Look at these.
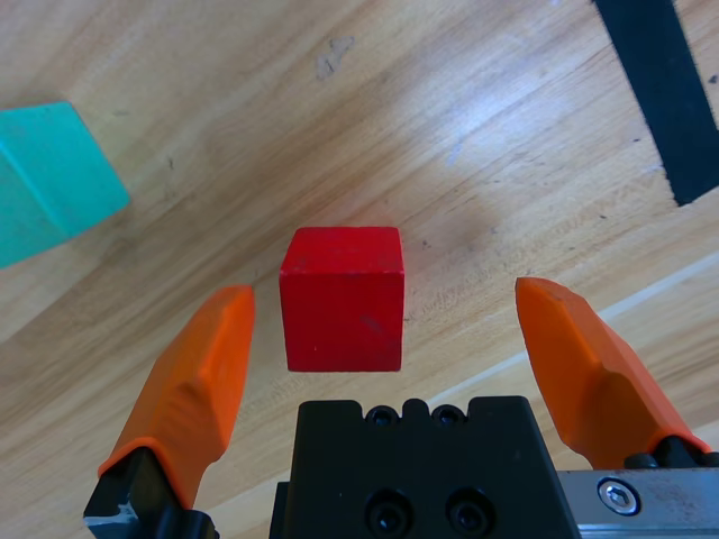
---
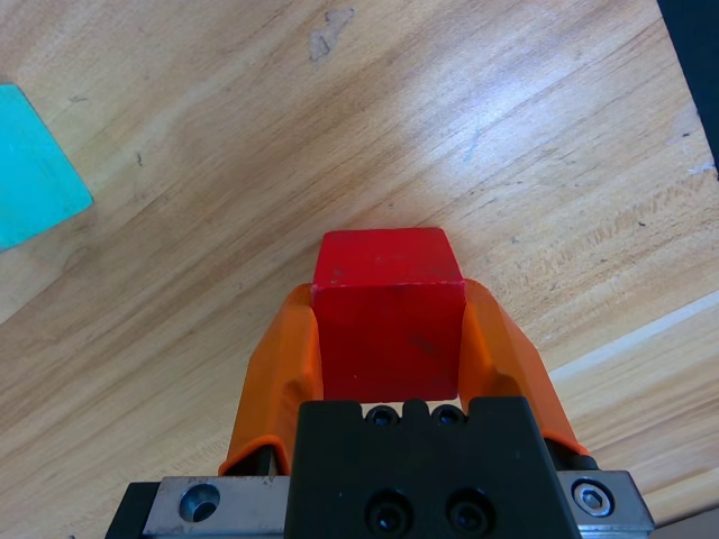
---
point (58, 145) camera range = 139 mm
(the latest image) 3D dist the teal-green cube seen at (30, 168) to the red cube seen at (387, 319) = 111 mm
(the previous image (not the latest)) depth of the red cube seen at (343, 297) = 141 mm
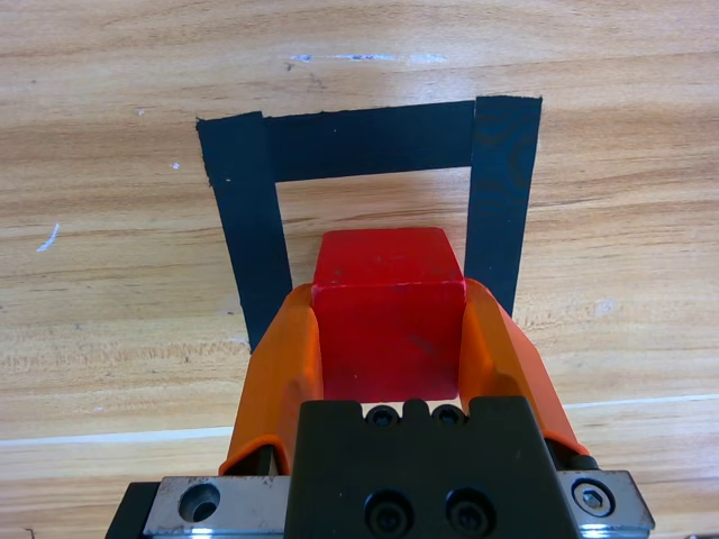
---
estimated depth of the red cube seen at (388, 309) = 115 mm
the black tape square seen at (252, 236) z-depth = 149 mm
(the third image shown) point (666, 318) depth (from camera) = 171 mm
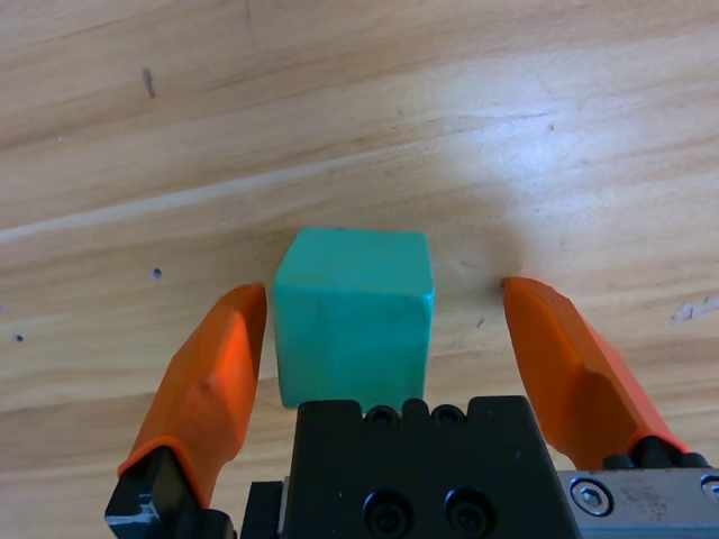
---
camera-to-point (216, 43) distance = 120 mm
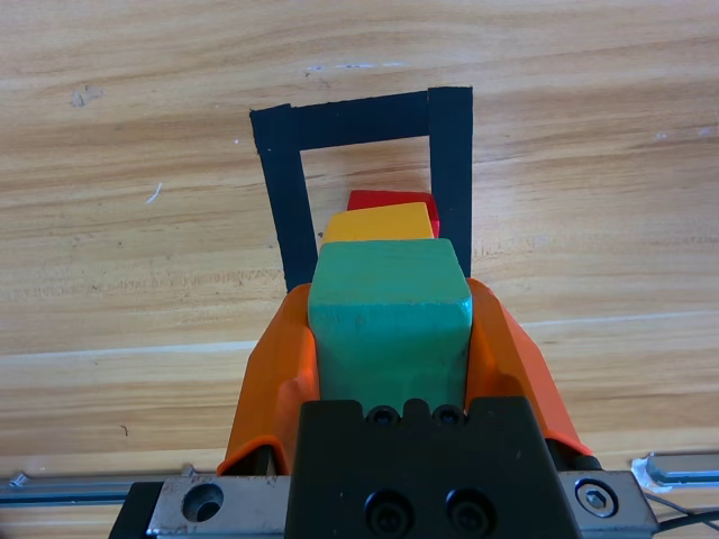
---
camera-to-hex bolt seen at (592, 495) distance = 72 mm
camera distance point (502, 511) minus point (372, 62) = -132 mm
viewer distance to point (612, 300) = 243 mm
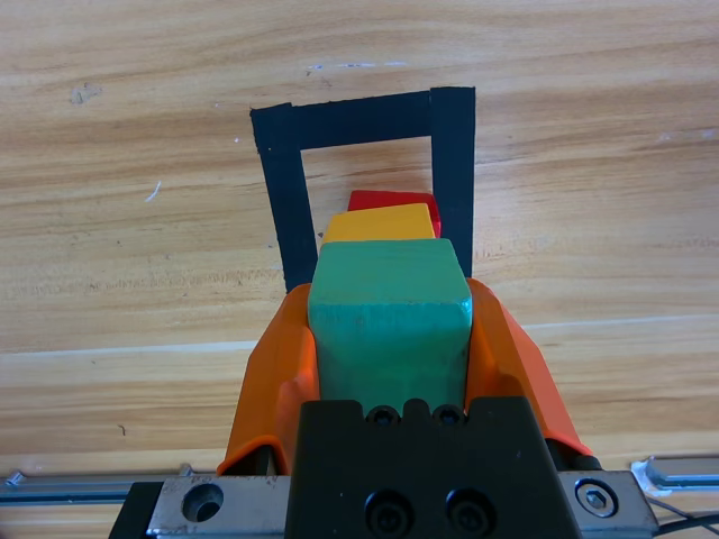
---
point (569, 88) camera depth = 192 mm
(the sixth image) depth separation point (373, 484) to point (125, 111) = 141 mm
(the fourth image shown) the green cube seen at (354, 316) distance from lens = 109 mm
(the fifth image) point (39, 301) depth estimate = 261 mm
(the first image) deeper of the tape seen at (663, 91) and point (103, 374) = Point (103, 374)
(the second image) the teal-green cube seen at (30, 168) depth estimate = 126 mm
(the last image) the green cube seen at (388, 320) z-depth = 111 mm
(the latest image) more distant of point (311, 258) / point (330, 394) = Point (311, 258)
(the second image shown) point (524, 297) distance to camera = 159 mm
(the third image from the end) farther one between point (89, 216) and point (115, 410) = Point (115, 410)
